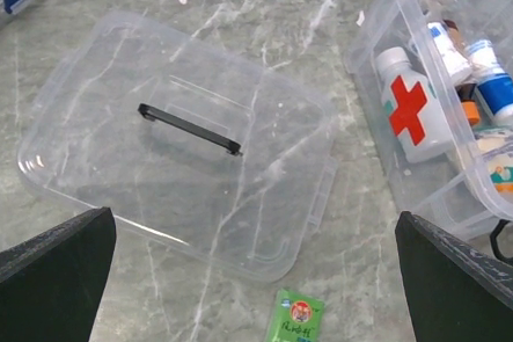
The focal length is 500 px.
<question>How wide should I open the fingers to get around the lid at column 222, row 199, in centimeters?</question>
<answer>24.4 centimeters</answer>
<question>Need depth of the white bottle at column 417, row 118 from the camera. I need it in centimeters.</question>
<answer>38.4 centimeters</answer>
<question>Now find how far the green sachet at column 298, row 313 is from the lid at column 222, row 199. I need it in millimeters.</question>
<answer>105 millimeters</answer>
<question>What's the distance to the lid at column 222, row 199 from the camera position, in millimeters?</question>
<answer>395 millimeters</answer>
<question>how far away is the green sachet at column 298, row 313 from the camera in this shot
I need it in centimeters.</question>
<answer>35.6 centimeters</answer>
